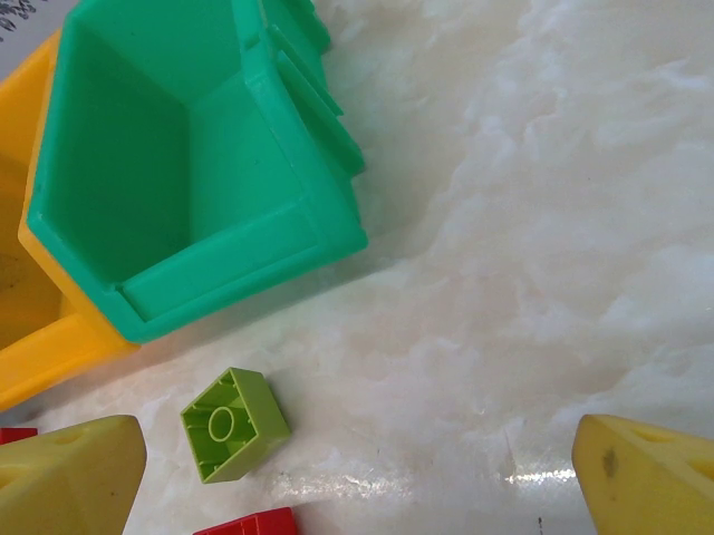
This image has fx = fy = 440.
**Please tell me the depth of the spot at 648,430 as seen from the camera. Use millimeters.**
81 millimeters.

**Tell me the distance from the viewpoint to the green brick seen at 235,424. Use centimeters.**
16.7 centimeters.

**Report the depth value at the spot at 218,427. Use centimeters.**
17.3 centimeters.

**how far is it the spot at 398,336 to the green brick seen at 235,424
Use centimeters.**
7.1 centimeters.

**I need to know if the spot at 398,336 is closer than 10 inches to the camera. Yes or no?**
Yes.

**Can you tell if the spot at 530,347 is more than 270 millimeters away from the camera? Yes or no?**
No.

